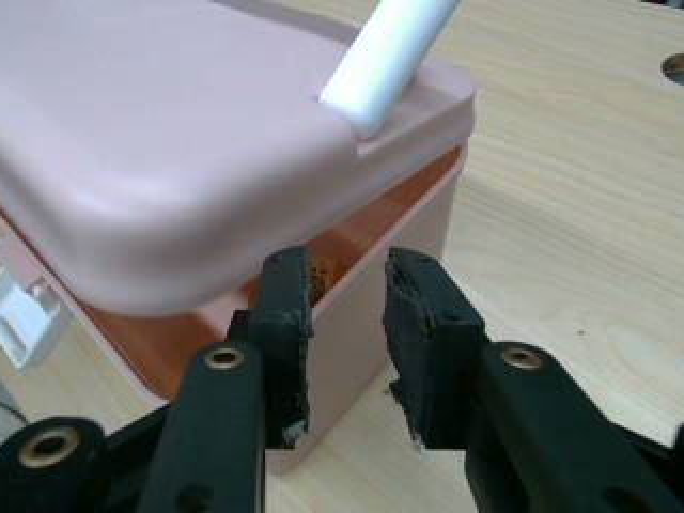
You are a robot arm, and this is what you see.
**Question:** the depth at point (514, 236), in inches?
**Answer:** around 12 in

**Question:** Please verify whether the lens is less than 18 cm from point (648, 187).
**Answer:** no

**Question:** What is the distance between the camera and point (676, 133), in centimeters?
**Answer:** around 35 cm

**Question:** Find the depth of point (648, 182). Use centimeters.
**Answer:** around 33 cm

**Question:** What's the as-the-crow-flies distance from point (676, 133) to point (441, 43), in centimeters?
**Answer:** around 21 cm

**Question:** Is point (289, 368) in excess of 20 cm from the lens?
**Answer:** no

